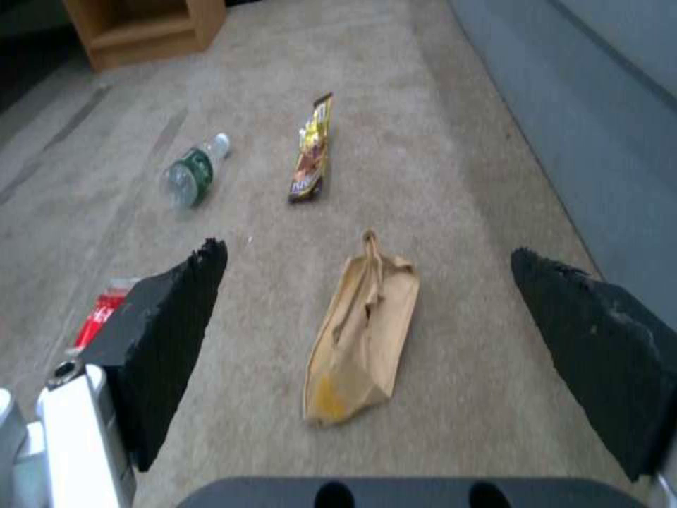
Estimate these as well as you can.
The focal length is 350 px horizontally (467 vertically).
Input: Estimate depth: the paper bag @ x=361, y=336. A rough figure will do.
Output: 38 cm
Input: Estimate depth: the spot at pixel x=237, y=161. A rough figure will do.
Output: 71 cm
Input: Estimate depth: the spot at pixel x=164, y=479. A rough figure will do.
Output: 36 cm
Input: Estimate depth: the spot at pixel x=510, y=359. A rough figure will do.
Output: 39 cm
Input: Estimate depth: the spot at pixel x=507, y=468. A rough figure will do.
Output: 33 cm
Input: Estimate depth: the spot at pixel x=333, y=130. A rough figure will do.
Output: 73 cm
